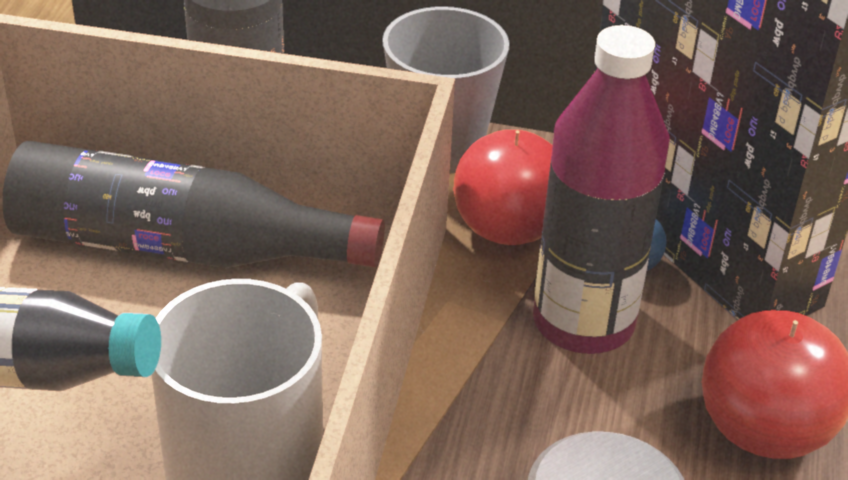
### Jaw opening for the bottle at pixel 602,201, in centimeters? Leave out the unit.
6.2

